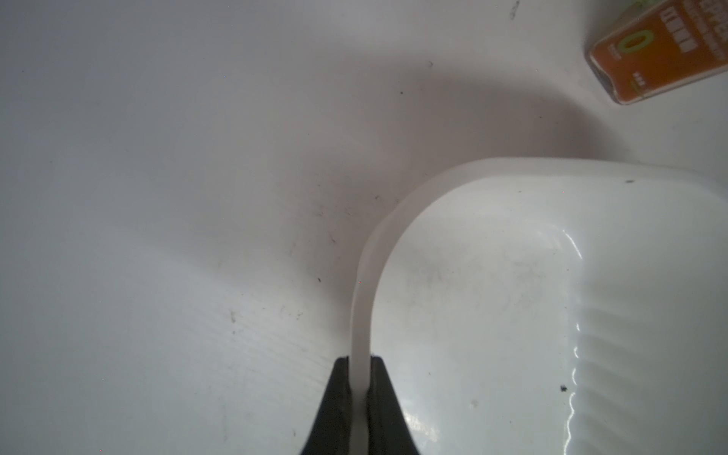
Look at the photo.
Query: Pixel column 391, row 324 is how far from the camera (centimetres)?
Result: That's 15 centimetres.
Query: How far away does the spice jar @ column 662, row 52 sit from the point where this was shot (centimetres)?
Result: 13 centimetres or so.
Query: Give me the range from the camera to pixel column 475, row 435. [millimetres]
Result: It's roughly 155 millimetres from the lens.
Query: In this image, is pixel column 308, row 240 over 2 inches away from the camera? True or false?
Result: True.
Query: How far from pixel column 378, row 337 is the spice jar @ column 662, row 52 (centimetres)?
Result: Somewhere around 20 centimetres.
